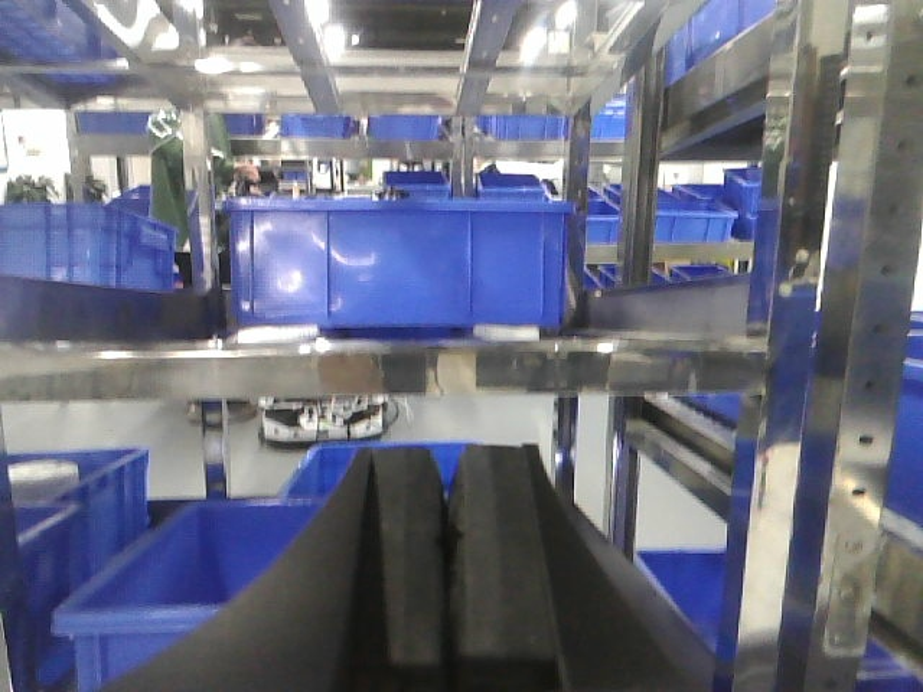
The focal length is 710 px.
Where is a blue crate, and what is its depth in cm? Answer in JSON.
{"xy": [325, 263], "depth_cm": 91.2}
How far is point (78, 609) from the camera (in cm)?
59.6
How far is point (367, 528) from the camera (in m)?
0.091
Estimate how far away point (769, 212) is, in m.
0.557
